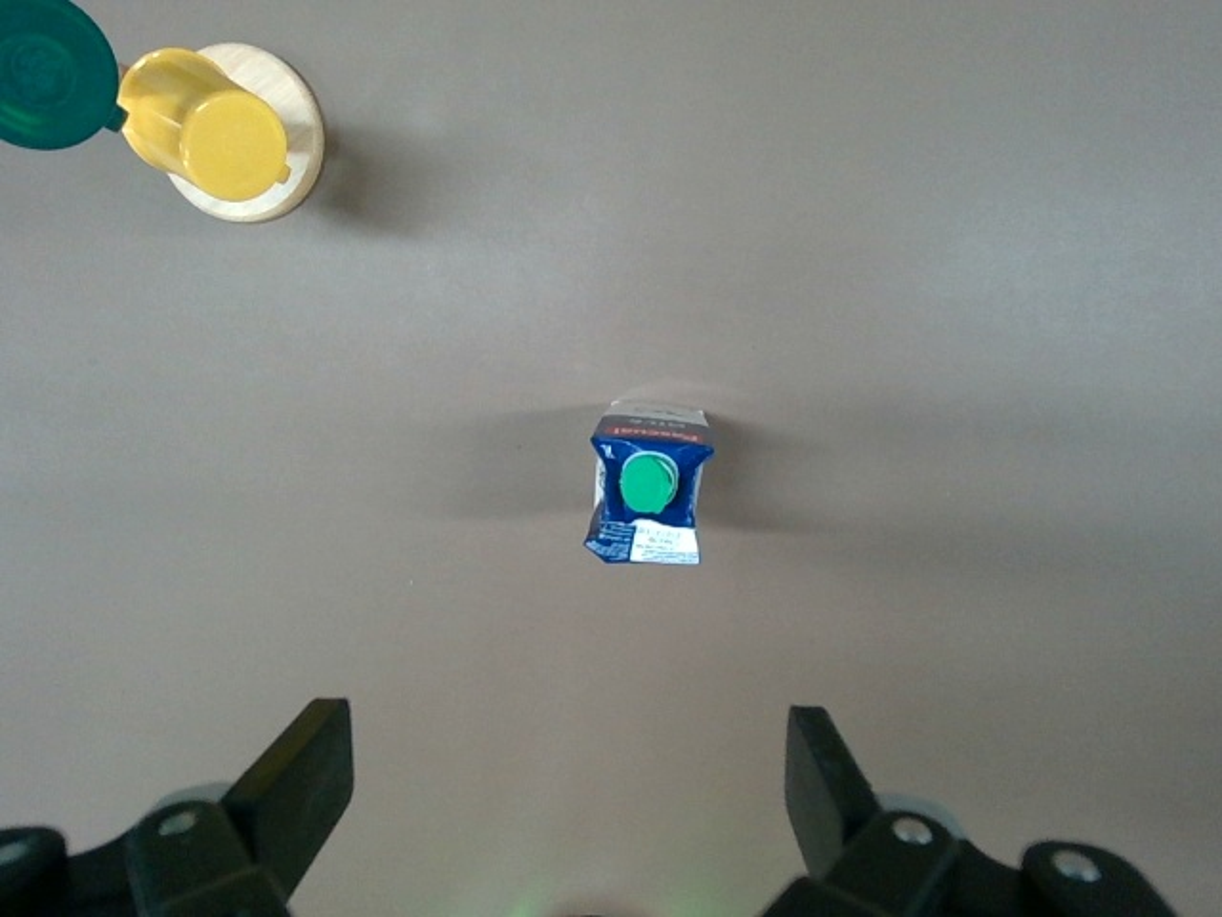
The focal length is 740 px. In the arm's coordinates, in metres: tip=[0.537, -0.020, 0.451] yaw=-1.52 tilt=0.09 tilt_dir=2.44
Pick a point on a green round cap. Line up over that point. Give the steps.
Green round cap: at (652, 472)
Where the gripper would land: (626, 509)
Gap right in the image ≈ 0.014 m
Gap up in the image ≈ 0.021 m
Image right, in the arm's axes = (cos(yaw), sin(yaw)) = (cos(-1.52), sin(-1.52)) = (0.051, -0.999)
Image up, in the arm's axes = (-sin(yaw), cos(yaw)) = (0.999, 0.051)
Move = gap right × image right + gap up × image up = 0.014 × (0.051, -0.999) + 0.021 × (0.999, 0.051) = (0.022, -0.013) m
Target = tip + move = (0.537, -0.020) + (0.022, -0.013) = (0.559, -0.033) m
Distance to move = √(0.022² + (-0.013)²) = 0.026 m
Lined up before moving (within 0.02 m)? 0.026 ≥ 0.02, so no
